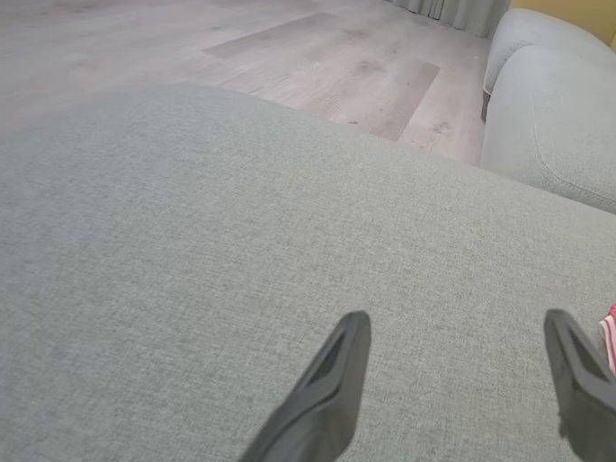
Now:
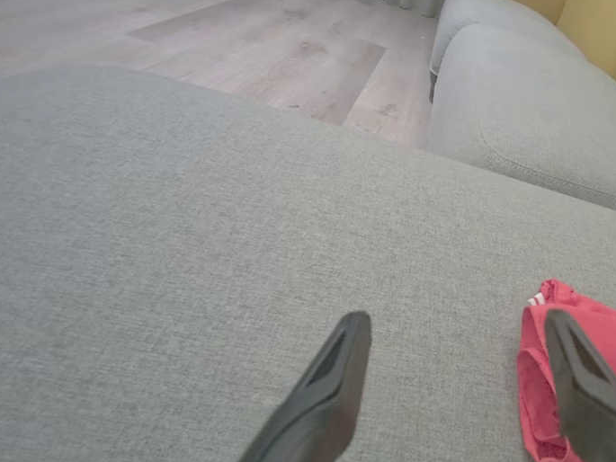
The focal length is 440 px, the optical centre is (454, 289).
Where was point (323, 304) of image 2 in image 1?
[409, 315]
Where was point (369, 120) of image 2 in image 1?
[422, 137]
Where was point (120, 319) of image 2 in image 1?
[235, 320]
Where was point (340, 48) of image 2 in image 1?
[397, 67]
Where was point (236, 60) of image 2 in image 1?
[301, 77]
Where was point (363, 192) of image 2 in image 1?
[439, 211]
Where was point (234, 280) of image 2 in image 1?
[330, 290]
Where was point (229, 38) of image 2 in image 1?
[295, 56]
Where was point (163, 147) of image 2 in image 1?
[261, 164]
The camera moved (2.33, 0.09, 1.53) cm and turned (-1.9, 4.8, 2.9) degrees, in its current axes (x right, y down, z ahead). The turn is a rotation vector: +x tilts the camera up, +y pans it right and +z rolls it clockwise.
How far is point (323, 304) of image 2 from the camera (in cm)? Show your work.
Match in image 1: (409, 315)
Lens distortion: small
Without the rotation = (409, 315) rotated by (1.9, -4.8, -2.9) degrees = (372, 304)
Disparity in x = 372 - 323 = 49 px
Pixels from centre = 372 - 454 = -82 px
Depth = (focal length * move right - pixels from centre * move ahead) / disparity = (440 * 2.33 - (-82) * 1.53) / 49 = (1025.2 - (-125.46)) / 49 = 1150.66 / 49 = 23.5 cm
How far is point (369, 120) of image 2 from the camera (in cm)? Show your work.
Match in image 1: (422, 137)
Lens distortion: small
Without the rotation = (422, 137) rotated by (1.9, -4.8, -2.9) degrees = (376, 122)
Disparity in x = 376 - 369 = 7 px, too small to triangulate
Estimated depth ~ 141.0 cm
